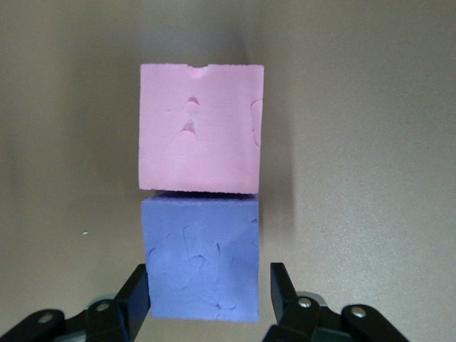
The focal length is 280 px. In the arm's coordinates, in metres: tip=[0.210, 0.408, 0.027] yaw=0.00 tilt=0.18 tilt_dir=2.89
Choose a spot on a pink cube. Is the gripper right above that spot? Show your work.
Pink cube: at (201, 127)
Going straight down, the gripper lands at: (211, 272)
Offset right in the image: about 0.002 m
Offset up in the image: about 0.083 m
Image right, in the arm's axes = (cos(yaw), sin(yaw)) = (cos(0.00), sin(0.00)) = (1.000, 0.000)
Image up, in the arm's axes = (-sin(yaw), cos(yaw)) = (0.000, 1.000)
Move = offset right * image right + offset up * image up = 0.002 * (1.000, 0.000) + 0.083 * (0.000, 1.000) = (0.002, 0.083) m
New position = tip + move = (0.210, 0.408) + (0.002, 0.083) = (0.212, 0.491) m
Length of the move = sqrt(0.002^2 + 0.083^2) = 0.083 m
Lined up (within 0.02 m)? 0.083 >= 0.02, so no
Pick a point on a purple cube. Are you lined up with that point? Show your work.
Purple cube: at (199, 270)
Going straight down, the gripper lands at: (211, 272)
Offset right in the image: about 0.000 m
Offset up in the image: about 0.012 m
Image right, in the arm's axes = (cos(yaw), sin(yaw)) = (cos(0.00), sin(0.00)) = (1.000, 0.000)
Image up, in the arm's axes = (-sin(yaw), cos(yaw)) = (0.000, 1.000)
Move = offset right * image right + offset up * image up = 0.000 * (1.000, 0.000) + 0.012 * (0.000, 1.000) = (0.000, 0.012) m
New position = tip + move = (0.210, 0.408) + (0.000, 0.012) = (0.210, 0.420) m
Length of the move = sqrt(0.000^2 + 0.012^2) = 0.012 m
Lined up (within 0.02 m)? 0.012 < 0.02, so yes
